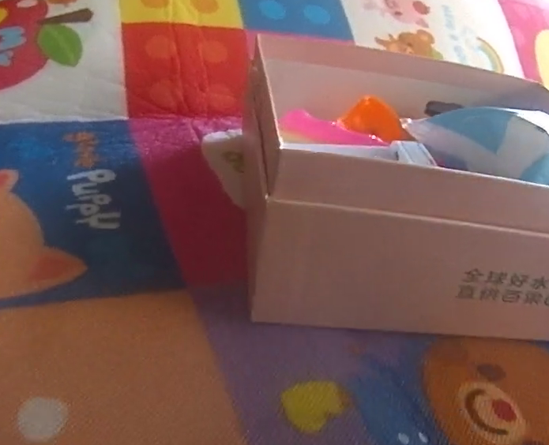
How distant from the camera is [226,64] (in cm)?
44.0

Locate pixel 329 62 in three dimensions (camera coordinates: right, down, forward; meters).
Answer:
(0.034, -0.100, 0.358)

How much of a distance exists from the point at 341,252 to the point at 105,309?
0.09 meters

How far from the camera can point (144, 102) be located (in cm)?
40.0

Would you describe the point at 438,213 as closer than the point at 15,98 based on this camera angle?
Yes

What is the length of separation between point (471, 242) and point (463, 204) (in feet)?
0.05

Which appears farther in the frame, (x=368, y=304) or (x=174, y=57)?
(x=174, y=57)

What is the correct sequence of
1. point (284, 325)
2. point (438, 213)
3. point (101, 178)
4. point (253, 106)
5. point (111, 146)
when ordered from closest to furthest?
point (438, 213)
point (284, 325)
point (253, 106)
point (101, 178)
point (111, 146)

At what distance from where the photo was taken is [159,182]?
312mm

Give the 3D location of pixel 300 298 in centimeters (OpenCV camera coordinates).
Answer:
(0.9, 2.7, 21.1)

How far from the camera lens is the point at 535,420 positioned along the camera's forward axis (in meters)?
0.19

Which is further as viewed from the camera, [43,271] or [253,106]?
[253,106]

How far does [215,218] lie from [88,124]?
0.14 metres

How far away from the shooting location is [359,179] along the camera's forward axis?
0.19 meters

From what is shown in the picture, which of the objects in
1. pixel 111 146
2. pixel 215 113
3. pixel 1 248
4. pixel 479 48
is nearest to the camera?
pixel 1 248

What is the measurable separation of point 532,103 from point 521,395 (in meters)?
0.24

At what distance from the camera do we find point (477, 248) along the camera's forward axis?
0.20 m

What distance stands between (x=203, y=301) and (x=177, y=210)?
7.5 centimetres

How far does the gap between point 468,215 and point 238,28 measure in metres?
0.32

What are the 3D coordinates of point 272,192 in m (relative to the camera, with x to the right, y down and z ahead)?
(0.000, -0.010, 0.191)

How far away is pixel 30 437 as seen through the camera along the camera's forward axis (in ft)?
0.52

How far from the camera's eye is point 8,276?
0.23m

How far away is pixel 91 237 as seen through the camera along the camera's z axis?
25.7 centimetres
